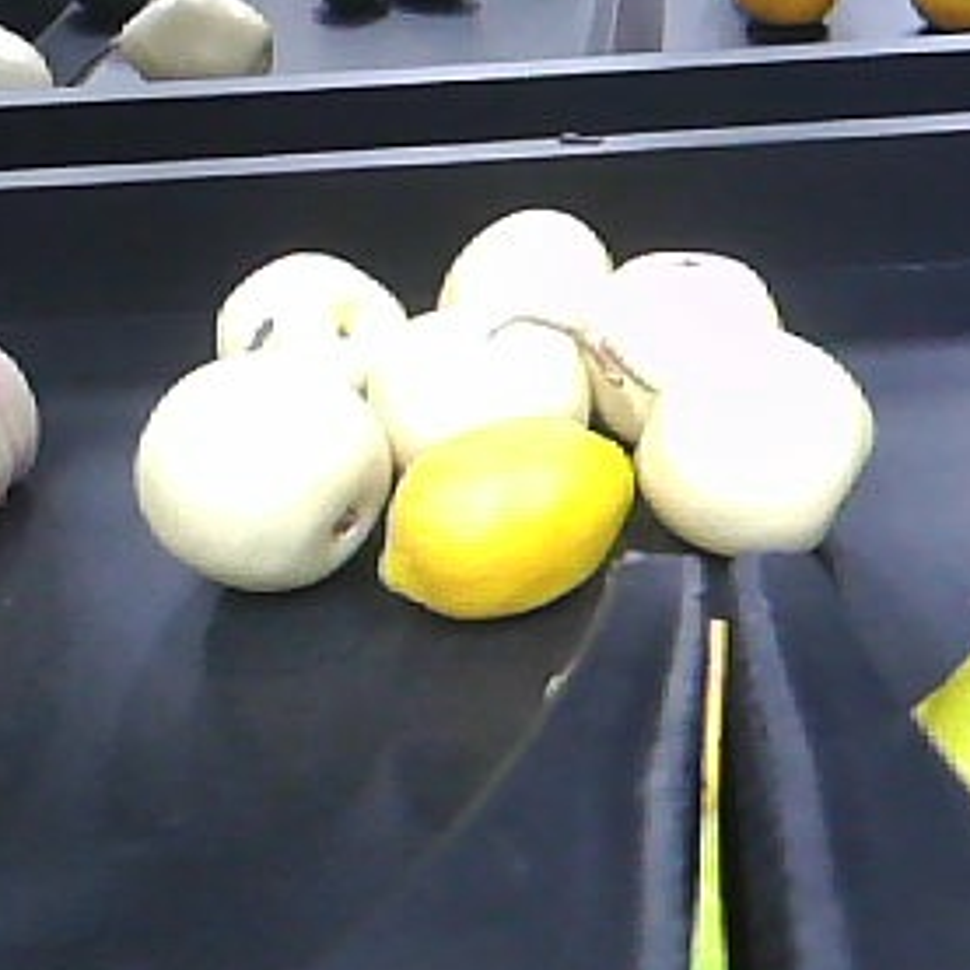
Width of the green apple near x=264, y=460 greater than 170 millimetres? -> No
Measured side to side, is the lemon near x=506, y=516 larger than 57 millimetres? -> Yes
